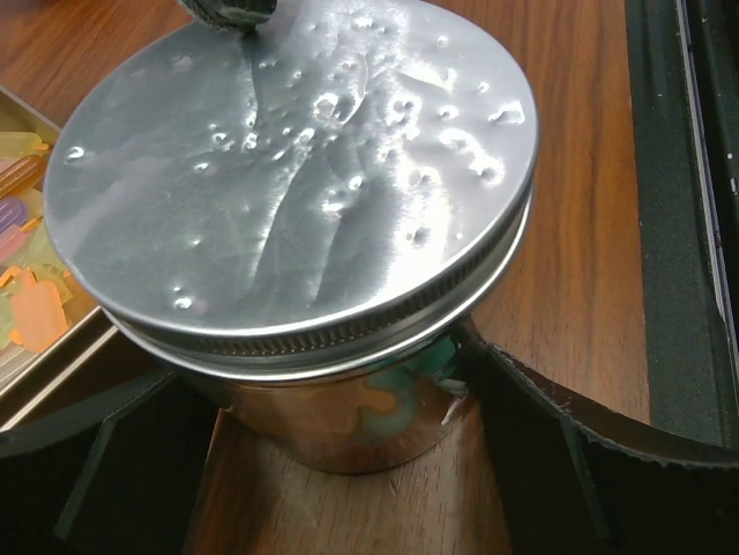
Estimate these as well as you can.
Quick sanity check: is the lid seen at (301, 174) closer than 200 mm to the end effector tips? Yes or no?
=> yes
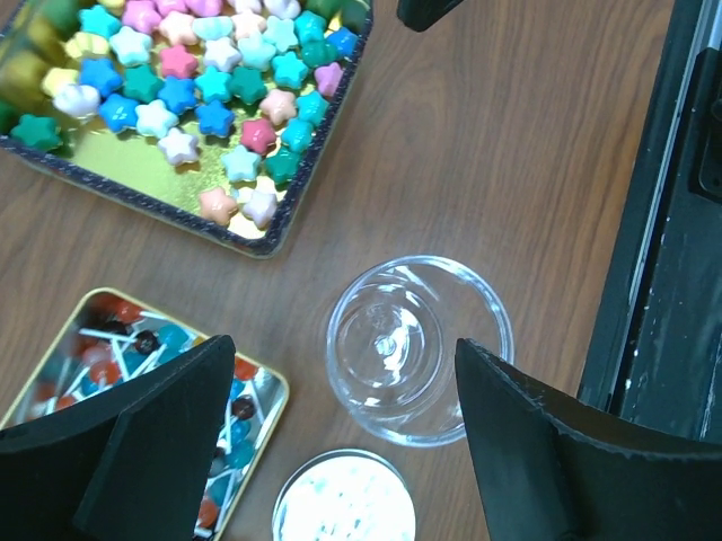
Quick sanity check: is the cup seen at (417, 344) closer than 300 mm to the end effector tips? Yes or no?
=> yes
